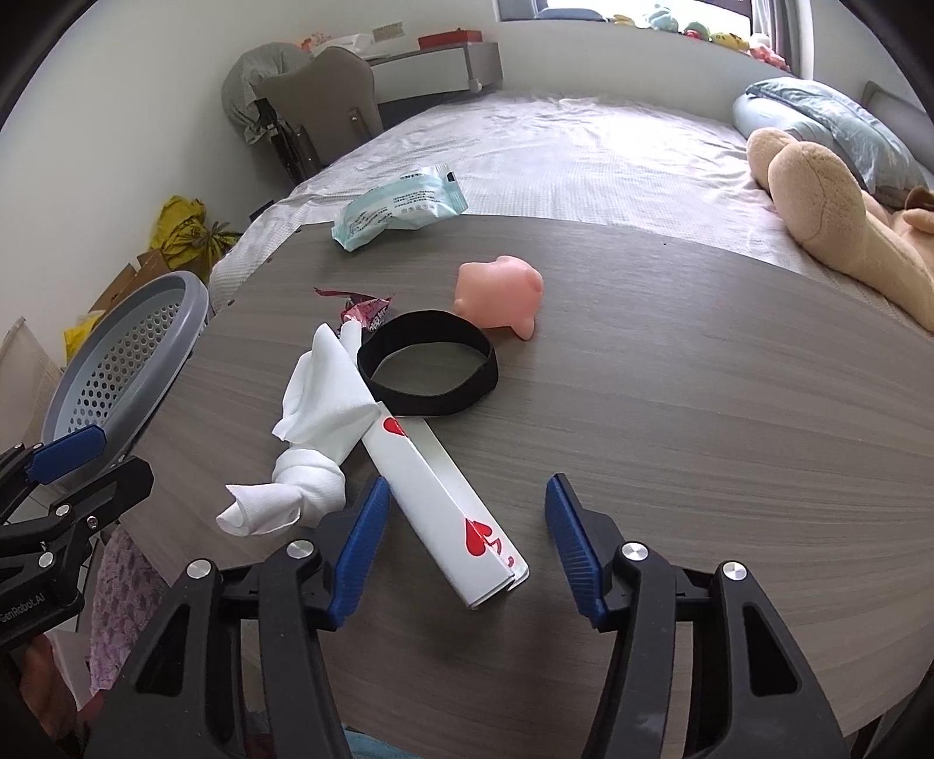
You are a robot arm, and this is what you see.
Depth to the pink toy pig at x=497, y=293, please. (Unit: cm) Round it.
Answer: 16 cm
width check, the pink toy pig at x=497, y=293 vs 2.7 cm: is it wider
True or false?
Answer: true
